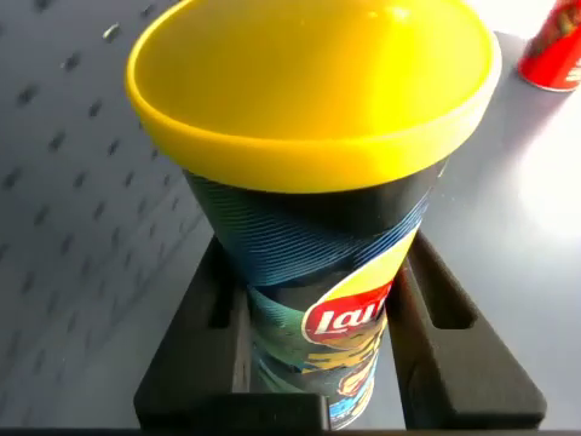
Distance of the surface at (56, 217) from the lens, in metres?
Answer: 0.193 m
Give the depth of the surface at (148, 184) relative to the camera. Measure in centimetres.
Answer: 24.3 cm
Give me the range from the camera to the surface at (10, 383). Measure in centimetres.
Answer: 19.9 cm
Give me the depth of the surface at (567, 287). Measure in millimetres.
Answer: 264 mm
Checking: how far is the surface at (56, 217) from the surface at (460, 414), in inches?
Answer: 7.7 in
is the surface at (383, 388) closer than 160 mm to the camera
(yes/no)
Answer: no
